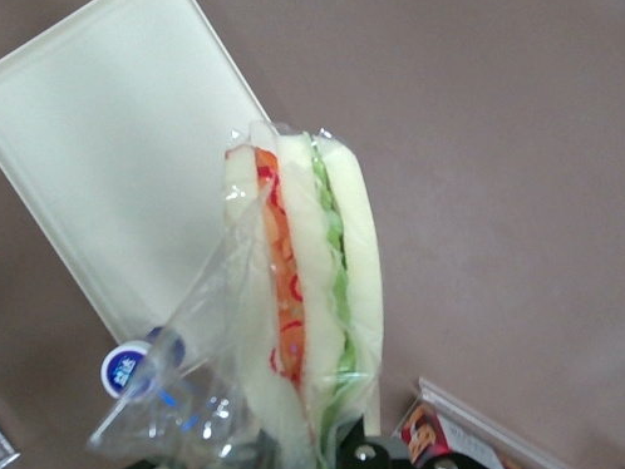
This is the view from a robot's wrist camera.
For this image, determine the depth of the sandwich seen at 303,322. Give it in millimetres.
~140 millimetres
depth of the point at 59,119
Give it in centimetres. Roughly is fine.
~53 centimetres
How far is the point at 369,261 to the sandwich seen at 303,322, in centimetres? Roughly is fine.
~3 centimetres
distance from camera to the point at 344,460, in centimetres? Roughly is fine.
~11 centimetres
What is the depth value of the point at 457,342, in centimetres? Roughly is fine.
~52 centimetres
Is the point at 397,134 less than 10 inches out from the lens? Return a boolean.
false
